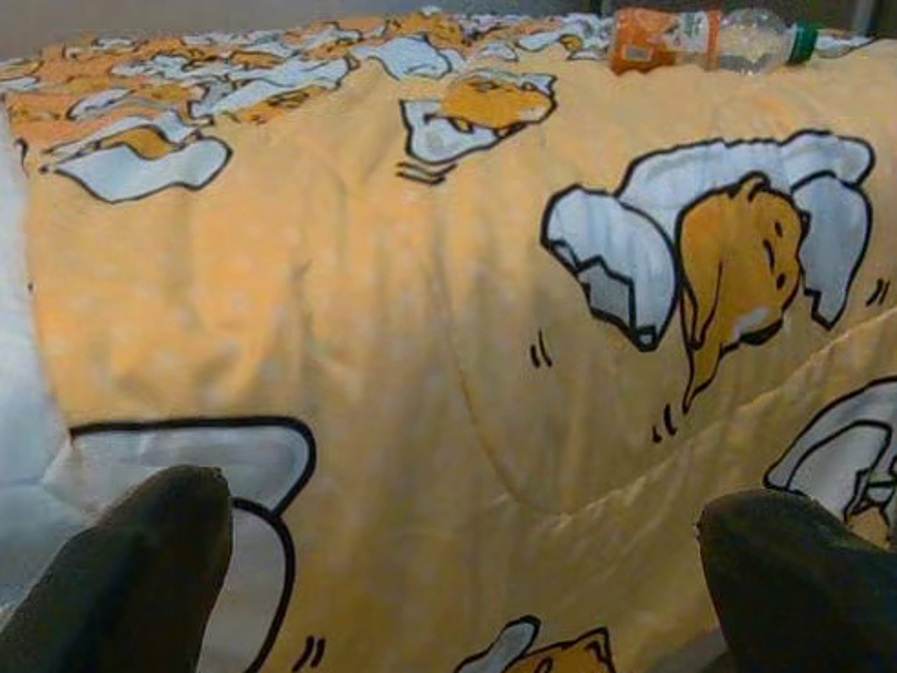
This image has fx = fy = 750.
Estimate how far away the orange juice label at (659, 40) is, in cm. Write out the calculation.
Real size ≈ 9.1 cm
Endpoints: (615, 40), (717, 40)
Size in the image = 717 - 615 = 102 px
Distance from the camera = focal length × real size / size in the image = 750 × 9.1 / 102 = 66.9 cm
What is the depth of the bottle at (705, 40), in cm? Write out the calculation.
Real size ≈ 17.8 cm
Endpoints: (615, 40), (815, 40)
Size in the image = 815 - 615 = 200 px
Distance from the camera = focal length × real size / size in the image = 750 × 17.8 / 200 = 66.8 cm
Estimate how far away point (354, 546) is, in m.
0.400
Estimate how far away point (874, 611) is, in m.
0.068
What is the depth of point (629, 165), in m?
0.521
